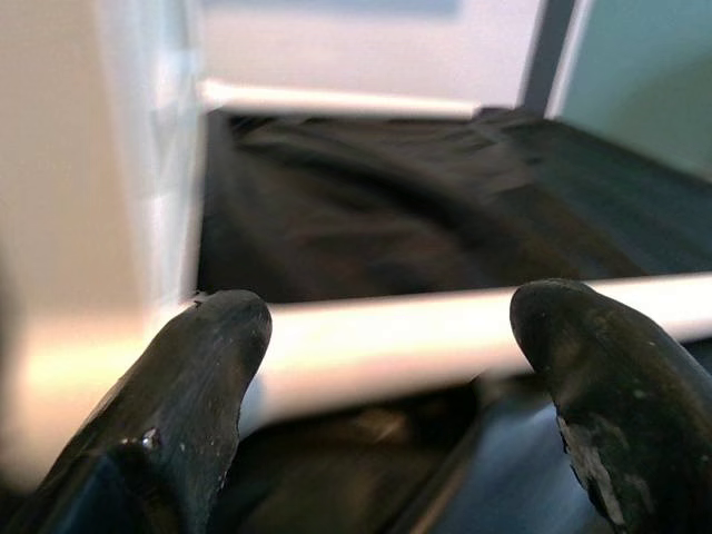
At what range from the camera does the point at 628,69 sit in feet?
2.749

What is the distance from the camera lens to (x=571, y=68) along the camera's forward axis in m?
0.789

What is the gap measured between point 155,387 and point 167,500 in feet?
0.050

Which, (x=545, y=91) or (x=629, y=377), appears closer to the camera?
(x=629, y=377)

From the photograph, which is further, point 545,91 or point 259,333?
point 545,91

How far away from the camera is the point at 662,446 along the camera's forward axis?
6.0 centimetres

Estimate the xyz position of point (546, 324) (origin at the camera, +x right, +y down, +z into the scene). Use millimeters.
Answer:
(37, 12, 86)

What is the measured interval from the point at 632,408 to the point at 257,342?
0.219 ft

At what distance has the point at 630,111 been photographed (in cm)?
86.3

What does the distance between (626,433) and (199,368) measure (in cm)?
6.4

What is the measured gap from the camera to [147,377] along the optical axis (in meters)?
0.063

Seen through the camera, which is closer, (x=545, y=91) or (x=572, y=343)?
(x=572, y=343)

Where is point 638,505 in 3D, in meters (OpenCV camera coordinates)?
(0.040, 0.035, 0.064)

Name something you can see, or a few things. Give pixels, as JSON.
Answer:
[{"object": "round white leg", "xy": [445, 333]}]

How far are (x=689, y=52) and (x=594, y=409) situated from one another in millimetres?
1063

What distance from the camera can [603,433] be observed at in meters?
0.070

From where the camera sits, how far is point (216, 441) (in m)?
0.072

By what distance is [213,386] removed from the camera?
6.9 cm
